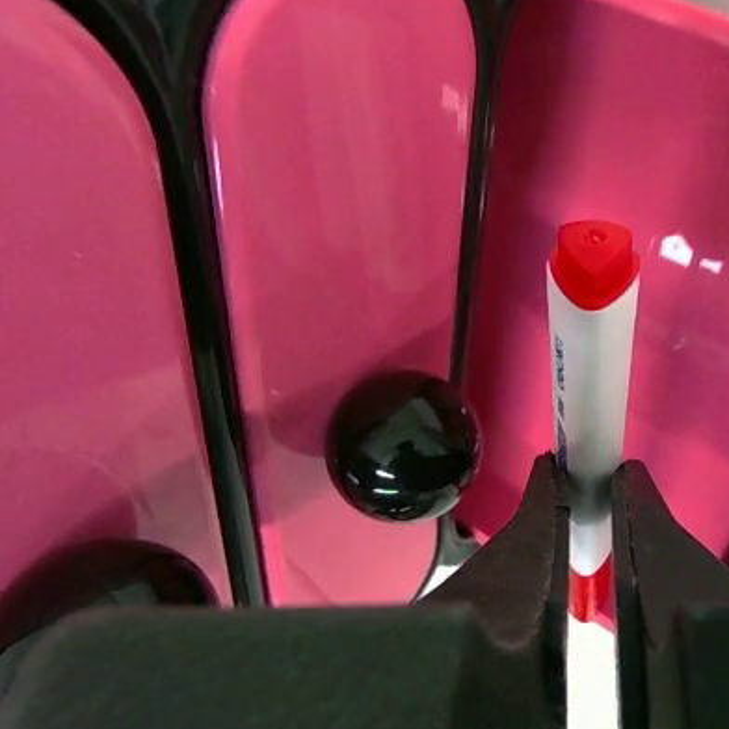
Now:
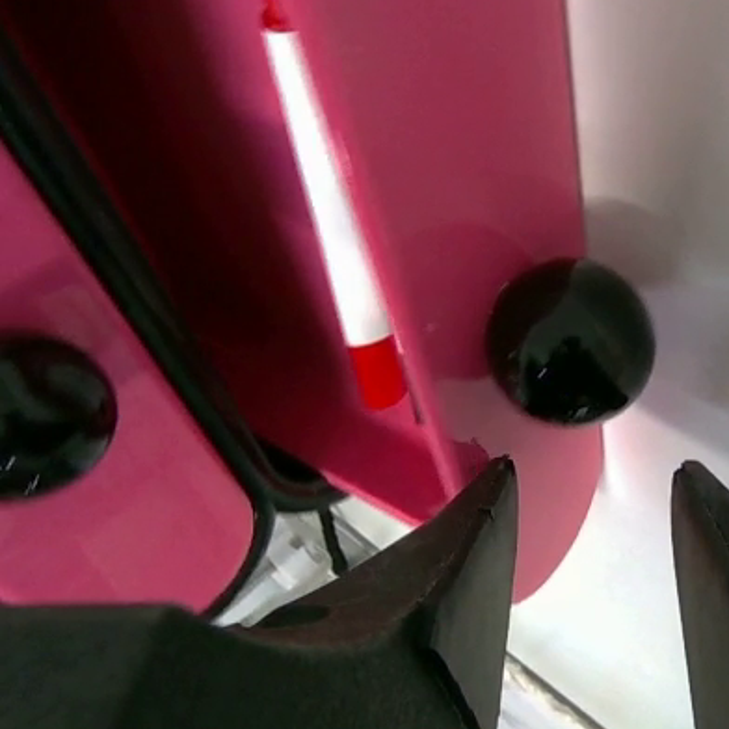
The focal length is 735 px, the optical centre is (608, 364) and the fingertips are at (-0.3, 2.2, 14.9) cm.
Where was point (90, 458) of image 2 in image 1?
[442, 505]
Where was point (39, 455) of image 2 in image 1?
[417, 491]
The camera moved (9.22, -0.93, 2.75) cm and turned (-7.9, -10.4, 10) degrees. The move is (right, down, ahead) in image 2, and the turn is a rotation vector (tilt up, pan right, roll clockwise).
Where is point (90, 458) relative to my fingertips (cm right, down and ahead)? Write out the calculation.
Match in image 1: (442, 505)
Lens distortion: small
Without the rotation = (442, 505) rotated by (7.9, 10.4, -10) degrees = (597, 414)
Disparity in x = 597 - 90 = 507 px
Pixels from centre = 597 - 608 = -11 px
Depth = (focal length × move right - pixels from centre × move ahead) / disparity = (735 × 9.22 - (-11) × 2.75) / 507 = (6776.7 - (-30.25)) / 507 = 6806.95 / 507 = 13.4 cm
Right of the camera ≈ -9.6 cm
Down from the camera ≈ 1.7 cm
From the fingertips = (right, down, depth) - fingertips = (-9.6, 1.7, 13.4) - (-0.3, 2.2, 14.9) = (-9.3, -0.5, -1.5) cm
Is that point where the fingertips would close? no
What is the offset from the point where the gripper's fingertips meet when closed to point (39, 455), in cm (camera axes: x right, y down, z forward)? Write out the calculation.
Match in image 1: (417, 491)
Lens distortion: small
Without the rotation = (417, 491) rotated by (7.9, 10.4, -10) degrees = (571, 405)
Disparity in x = 571 - 39 = 532 px
Pixels from centre = 571 - 608 = -37 px
Depth = (focal length × move right - pixels from centre × move ahead) / disparity = (735 × 9.22 - (-37) × 2.75) / 532 = (6776.7 - (-101.75)) / 532 = 6878.45 / 532 = 12.9 cm
Right of the camera ≈ -10.2 cm
Down from the camera ≈ 1.6 cm
From the fingertips = (right, down, depth) - fingertips = (-10.2, 1.6, 12.9) - (-0.3, 2.2, 14.9) = (-9.9, -0.6, -2.0) cm
Is that point where the fingertips would close? no
